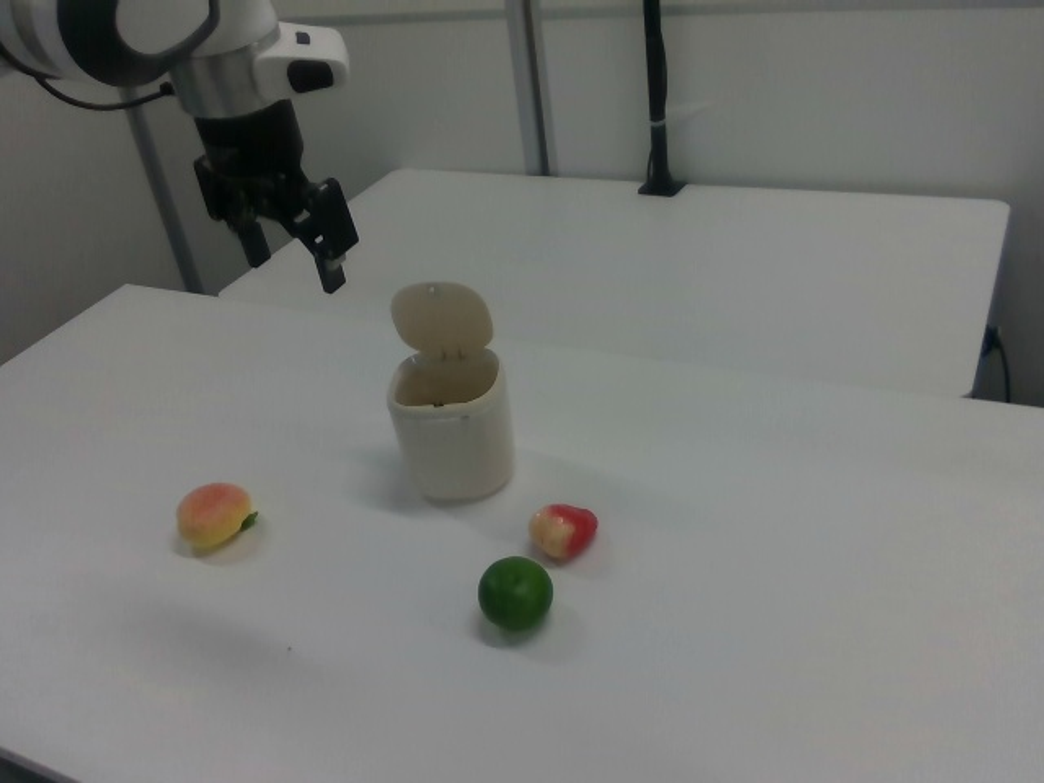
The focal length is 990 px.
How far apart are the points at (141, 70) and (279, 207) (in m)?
0.181
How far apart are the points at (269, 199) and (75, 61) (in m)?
0.205
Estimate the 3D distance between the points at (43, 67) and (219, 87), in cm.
11.6
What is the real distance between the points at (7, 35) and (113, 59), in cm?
7.5
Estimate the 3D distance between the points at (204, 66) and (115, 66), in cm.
9.0
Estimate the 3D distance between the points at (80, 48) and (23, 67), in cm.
8.3
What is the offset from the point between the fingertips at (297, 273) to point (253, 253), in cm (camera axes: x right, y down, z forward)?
-4.1, -1.8, 0.8
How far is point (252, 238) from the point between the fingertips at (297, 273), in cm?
5.1
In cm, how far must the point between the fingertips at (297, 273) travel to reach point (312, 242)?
7.3
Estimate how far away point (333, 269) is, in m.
0.825
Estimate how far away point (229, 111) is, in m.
0.721
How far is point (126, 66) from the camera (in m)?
0.620
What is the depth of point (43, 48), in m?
0.612
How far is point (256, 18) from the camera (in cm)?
70.1
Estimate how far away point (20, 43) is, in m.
0.622
